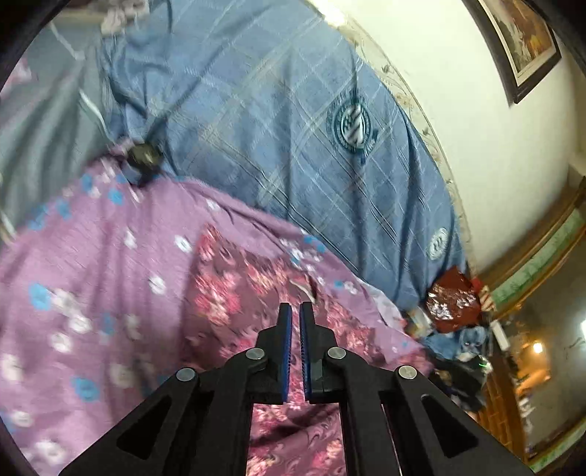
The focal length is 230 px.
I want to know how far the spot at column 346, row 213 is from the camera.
The distance from the camera to the spot at column 346, row 213 is 558 mm.
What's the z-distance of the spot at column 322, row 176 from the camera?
The spot at column 322, row 176 appears at a camera distance of 496 mm.
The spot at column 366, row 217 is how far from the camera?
Seen from the camera, the spot at column 366, row 217 lies at a depth of 580 mm.
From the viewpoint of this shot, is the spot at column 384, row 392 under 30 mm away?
nope
